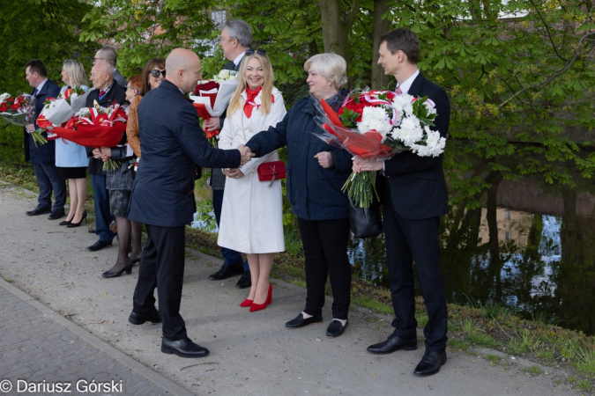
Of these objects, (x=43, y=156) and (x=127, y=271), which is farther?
(x=43, y=156)

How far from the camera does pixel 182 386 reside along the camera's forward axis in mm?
4352

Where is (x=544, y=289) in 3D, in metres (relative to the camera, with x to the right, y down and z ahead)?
(3.89, 1.44, 10.30)

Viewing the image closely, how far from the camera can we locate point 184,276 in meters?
6.96

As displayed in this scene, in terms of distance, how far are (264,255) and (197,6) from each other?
19.6 ft

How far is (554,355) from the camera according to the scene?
4.82m

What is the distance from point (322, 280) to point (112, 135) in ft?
9.12

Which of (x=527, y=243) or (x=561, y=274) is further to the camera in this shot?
(x=527, y=243)

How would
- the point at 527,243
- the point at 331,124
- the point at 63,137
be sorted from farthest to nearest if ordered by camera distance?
the point at 527,243, the point at 63,137, the point at 331,124

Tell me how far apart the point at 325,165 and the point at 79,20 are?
12.9m

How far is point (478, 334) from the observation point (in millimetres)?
5176

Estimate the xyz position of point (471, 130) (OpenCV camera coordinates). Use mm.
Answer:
(2852, -1108, 10734)

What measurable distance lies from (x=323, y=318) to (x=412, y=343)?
3.15 feet

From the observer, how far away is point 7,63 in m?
15.2

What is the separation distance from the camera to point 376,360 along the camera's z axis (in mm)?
4770

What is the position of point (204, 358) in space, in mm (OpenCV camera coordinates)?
(-684, 1189, 4832)

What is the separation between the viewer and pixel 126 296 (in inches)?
247

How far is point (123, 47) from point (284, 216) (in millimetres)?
3613

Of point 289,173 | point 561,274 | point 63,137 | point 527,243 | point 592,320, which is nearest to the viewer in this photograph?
point 289,173

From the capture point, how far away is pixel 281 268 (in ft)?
25.7

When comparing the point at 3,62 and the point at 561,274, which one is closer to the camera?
the point at 561,274

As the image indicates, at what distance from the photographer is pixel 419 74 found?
4535mm

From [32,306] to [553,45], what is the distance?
25.7 ft
